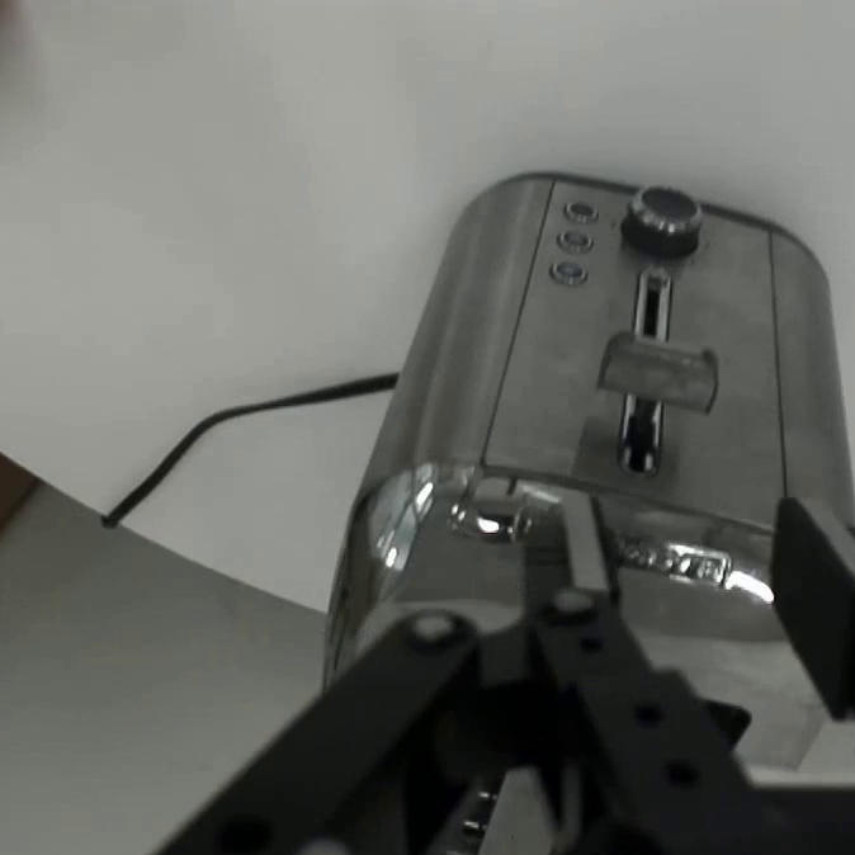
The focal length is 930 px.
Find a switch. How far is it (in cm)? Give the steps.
Location: (660, 373)
Endpoints: (602, 358), (718, 384)
Apparent size = sqrt((718 - 602)^2 + (384 - 358)^2) = 119 px
Real size: about 3.1 cm
Distance from the camera = focal length * real size / apparent size = 930 * 3.1 / 119 = 24.2 cm
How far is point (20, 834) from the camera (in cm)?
71.7
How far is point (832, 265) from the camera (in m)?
0.357
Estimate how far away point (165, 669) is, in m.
0.824
